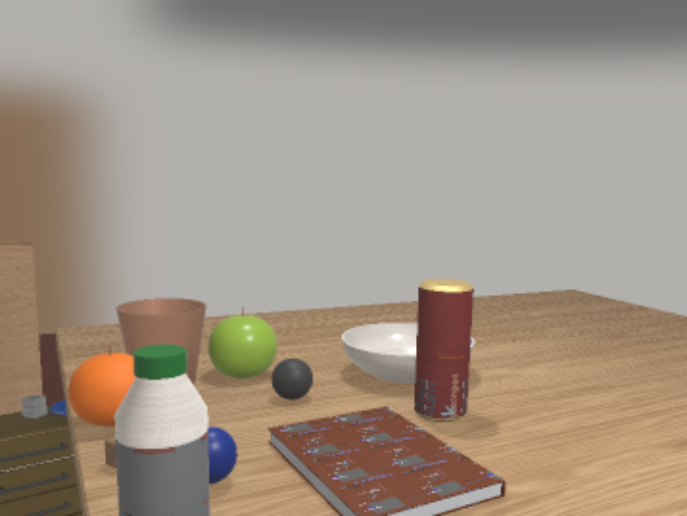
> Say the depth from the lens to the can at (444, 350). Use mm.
602 mm
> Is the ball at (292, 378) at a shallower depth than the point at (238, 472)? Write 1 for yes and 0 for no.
0
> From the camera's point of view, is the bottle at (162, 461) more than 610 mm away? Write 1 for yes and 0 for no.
0
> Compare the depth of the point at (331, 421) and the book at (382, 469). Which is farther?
the point at (331, 421)
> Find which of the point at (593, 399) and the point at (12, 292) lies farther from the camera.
the point at (12, 292)
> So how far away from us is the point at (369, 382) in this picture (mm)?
735 mm
